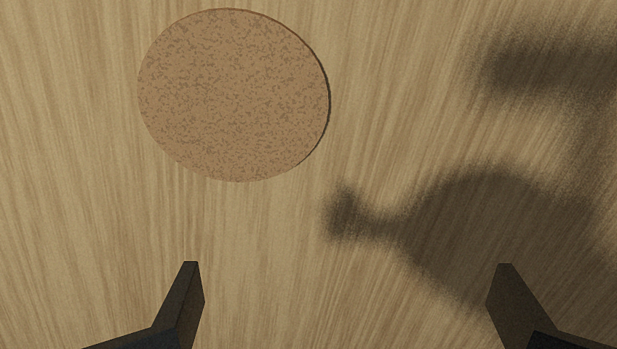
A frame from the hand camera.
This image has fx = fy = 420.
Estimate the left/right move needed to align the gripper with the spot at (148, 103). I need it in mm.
left 91mm
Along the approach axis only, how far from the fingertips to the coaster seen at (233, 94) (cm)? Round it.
~11cm
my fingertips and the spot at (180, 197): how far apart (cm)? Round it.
~16cm
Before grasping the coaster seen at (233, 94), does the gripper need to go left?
yep
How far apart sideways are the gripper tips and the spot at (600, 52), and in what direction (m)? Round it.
right 0.13m
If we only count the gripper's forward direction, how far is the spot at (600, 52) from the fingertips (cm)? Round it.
~13cm
